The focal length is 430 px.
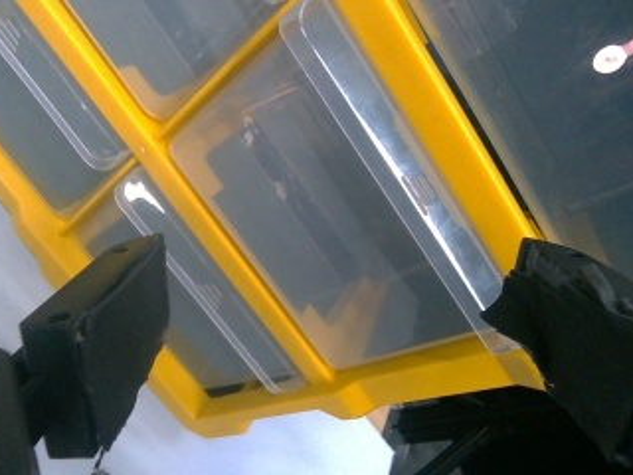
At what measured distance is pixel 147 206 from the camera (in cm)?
16.8

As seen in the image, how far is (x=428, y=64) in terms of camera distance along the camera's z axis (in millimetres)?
111

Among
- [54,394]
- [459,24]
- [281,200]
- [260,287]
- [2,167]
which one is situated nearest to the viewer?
[54,394]

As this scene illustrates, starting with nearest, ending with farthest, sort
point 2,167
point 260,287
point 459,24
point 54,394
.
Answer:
point 54,394 → point 459,24 → point 260,287 → point 2,167

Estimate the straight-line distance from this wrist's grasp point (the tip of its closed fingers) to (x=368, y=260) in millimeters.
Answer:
40

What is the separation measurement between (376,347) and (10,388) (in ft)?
0.429

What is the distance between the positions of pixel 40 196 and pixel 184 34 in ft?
0.423

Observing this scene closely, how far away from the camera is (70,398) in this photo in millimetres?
63

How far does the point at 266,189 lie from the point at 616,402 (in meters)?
0.113

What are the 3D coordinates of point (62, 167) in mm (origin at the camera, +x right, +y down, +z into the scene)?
(-115, -32, 188)

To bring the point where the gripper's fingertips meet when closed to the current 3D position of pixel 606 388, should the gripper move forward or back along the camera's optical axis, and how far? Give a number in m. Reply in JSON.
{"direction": "back", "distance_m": 0.042}

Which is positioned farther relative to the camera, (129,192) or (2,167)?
(2,167)

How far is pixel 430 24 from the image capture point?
11.1 centimetres

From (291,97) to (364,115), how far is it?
0.089 feet

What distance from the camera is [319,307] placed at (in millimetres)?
167

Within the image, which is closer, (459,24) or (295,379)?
(459,24)

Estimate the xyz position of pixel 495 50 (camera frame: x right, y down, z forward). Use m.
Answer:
(0.045, -0.047, 0.111)

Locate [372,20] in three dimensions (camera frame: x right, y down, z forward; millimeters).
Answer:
(14, -54, 108)

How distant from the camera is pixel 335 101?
11.5 cm

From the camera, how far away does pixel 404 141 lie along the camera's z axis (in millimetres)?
118

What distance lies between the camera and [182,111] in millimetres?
148

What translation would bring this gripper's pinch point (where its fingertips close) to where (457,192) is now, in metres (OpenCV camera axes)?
(0.036, -0.019, 0.008)

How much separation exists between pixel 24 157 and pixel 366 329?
0.579 ft

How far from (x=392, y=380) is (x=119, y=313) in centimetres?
11.9

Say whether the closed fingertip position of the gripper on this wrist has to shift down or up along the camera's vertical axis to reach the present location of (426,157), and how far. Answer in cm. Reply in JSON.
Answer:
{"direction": "up", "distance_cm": 2.8}

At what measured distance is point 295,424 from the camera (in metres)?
0.313

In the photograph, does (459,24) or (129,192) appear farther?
(129,192)
